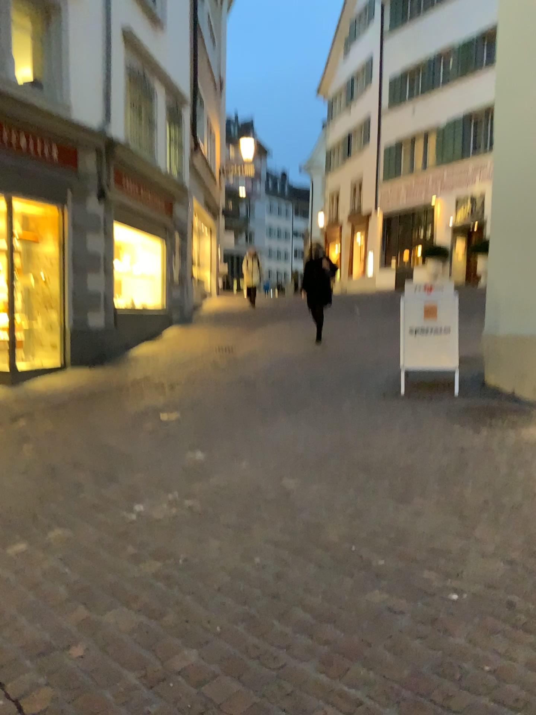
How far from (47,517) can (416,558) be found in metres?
2.01

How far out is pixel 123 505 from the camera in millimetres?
3348

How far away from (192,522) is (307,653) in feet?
4.05

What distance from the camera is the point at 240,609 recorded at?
223cm

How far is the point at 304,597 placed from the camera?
227 centimetres

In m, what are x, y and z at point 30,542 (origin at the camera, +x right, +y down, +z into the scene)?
(-1.19, 0.97, 2.96)

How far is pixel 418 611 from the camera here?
2.12 metres

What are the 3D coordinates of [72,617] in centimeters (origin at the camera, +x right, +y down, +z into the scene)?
(-74, 102, 224)

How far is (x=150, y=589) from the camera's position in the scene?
2.43 metres

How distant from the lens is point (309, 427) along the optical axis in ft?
14.4

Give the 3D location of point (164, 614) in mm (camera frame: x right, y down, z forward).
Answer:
(-389, 1007, 2244)

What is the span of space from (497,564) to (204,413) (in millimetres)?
2837

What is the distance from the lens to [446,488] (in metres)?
3.29

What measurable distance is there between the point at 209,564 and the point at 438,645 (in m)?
1.05

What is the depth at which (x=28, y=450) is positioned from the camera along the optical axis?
4477 millimetres

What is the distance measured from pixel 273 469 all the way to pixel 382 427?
998 millimetres

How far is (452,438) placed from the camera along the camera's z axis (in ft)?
13.3
